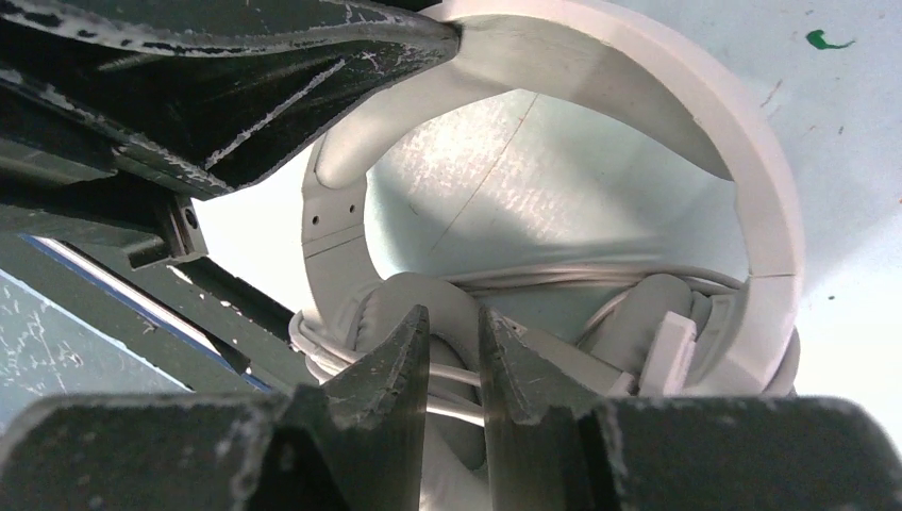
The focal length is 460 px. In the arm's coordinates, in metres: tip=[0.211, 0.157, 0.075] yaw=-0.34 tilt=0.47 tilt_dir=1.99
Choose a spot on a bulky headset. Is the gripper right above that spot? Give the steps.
Bulky headset: pixel (574, 50)
Going straight down, the gripper lands at: (504, 219)
Error right in the image ~ 0.028 m
Error up in the image ~ 0.078 m
Image right, in the arm's axes = (cos(yaw), sin(yaw)) = (cos(-0.34), sin(-0.34)) = (0.943, -0.333)
Image up, in the arm's axes = (-sin(yaw), cos(yaw)) = (0.333, 0.943)
Move = error right * image right + error up * image up = 0.028 * (0.943, -0.333) + 0.078 * (0.333, 0.943) = (0.052, 0.064) m
Goal = tip + move = (0.211, 0.157) + (0.052, 0.064) = (0.263, 0.221) m
Length of the move = sqrt(0.052**2 + 0.064**2) = 0.082 m
Lined up (within 0.02 m)? 0.082 >= 0.02, so no
